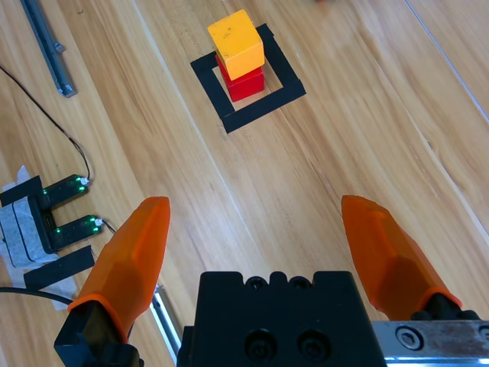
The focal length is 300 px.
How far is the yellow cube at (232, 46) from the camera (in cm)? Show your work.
True size ≈ 4.0 cm
Edges: (218, 54), (257, 34)
Size in the image = sqrt((257 - 218)^2 + (54 - 34)^2) = 44 px
Distance = focal length * true size / size in the image = 300 * 4.0 / 44 = 27.3 cm
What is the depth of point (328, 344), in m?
0.065
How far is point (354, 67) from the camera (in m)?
0.342
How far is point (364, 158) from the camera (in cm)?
32.8
